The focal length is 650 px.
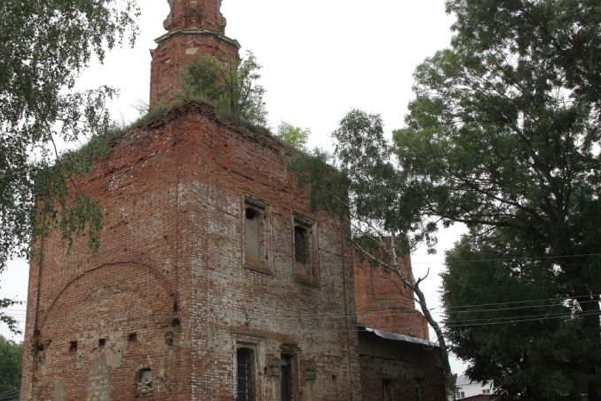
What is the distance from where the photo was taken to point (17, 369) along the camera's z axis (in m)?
46.0

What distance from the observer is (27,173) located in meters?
8.89

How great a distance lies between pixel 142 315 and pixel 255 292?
283 centimetres

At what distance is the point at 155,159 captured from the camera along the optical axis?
1619cm

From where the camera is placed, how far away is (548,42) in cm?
1917

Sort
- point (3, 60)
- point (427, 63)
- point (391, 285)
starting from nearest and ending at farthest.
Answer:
point (3, 60) < point (427, 63) < point (391, 285)

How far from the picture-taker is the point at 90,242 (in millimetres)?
10428

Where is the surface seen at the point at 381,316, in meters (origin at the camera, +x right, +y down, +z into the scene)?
(3.82, 5.51, 31.37)

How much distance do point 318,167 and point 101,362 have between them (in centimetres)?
746

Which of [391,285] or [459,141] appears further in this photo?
[391,285]

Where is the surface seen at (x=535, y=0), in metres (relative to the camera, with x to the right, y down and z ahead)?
(6.67, -5.69, 18.98)

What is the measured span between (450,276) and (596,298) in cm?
636

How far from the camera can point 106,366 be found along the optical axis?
15502mm

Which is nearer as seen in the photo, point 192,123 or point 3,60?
point 3,60

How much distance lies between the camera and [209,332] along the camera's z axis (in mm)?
14533

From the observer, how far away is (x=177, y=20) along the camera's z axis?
22279mm

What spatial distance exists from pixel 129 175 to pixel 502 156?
419 inches

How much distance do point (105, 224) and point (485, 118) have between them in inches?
464

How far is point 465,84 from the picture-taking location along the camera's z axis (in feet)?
67.9

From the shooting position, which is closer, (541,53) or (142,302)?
(142,302)

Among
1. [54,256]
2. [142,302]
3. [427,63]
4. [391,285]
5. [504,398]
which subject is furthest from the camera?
[391,285]

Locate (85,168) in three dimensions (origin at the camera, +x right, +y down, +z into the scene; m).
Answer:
(-3.34, -0.50, 9.90)

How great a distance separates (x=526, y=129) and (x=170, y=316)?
11964mm
